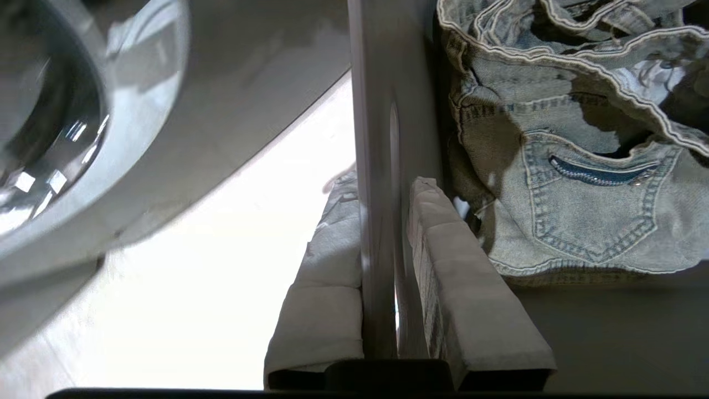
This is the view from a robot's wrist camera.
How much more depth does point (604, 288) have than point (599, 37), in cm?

4.6

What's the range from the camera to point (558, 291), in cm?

25.0

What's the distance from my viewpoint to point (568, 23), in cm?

20.6

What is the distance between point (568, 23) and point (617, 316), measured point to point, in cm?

18.9

